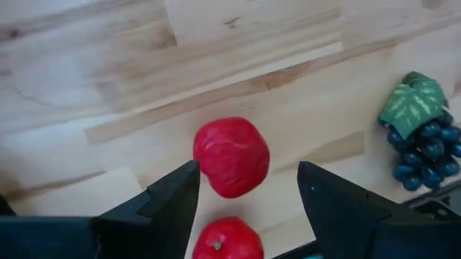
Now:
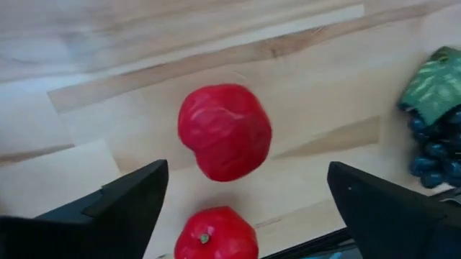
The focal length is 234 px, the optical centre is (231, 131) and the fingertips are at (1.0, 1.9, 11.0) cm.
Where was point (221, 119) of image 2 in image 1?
[228, 149]
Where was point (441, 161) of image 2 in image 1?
[418, 168]
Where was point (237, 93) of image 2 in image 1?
[240, 126]
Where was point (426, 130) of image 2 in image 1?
[403, 142]
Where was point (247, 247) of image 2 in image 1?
[254, 250]
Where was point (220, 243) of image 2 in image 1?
[231, 249]
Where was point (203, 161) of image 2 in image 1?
[216, 183]
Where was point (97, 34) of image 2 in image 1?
[123, 82]
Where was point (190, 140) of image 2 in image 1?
[204, 167]
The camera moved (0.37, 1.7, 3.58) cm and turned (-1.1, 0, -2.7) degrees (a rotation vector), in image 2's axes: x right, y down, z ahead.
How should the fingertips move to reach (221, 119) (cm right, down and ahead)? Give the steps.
Same point in image 1: (228, 149)
Lens distortion: small
Corrected for the turn = (228, 149) rotated by (1.1, 0, 2.7) degrees = (227, 144)
Parallax in y = 144 - 119 = 25 px
Pixels from centre = 144 - 131 = 13 px
Depth = (focal length * move down - pixels from centre * move ahead) / parallax = (234 * 1.7 - 13 * 3.58) / 25 = (397.8 - 46.54) / 25 = 351.26 / 25 = 14.1 cm
Right of the camera = (x - centre x) * depth / focal length = (221 - 231) * 14.1 / 234 = -0.6 cm
Down from the camera = (y - centre y) * depth / focal length = (119 - 131) * 14.1 / 234 = -0.7 cm
Offset = (right, down, depth) - fingertips = (-0.6, -0.7, 14.1) - (1.0, 1.9, 11.0) = (-1.6, -2.6, 3.1) cm
Between the fingers? no
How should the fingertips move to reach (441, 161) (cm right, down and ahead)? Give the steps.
Same point in image 1: (418, 168)
Lens distortion: small
Corrected for the turn = (418, 168) rotated by (1.1, 0, 2.7) degrees = (416, 172)
Parallax in x = 416 - 441 = -25 px
Pixels from centre = 416 - 231 = 185 px
Depth = (focal length * move right - pixels from centre * move ahead) / parallax = (234 * 0.37 - 185 * 3.58) / (-25) = (86.58 - 662.3) / (-25) = -575.72 / (-25) = 23.0 cm
Right of the camera ~ 20.9 cm
Down from the camera ~ 3.0 cm
Offset = (right, down, depth) - fingertips = (20.9, 3.0, 23.0) - (1.0, 1.9, 11.0) = (19.9, 1.1, 12.0) cm
Between the fingers? no
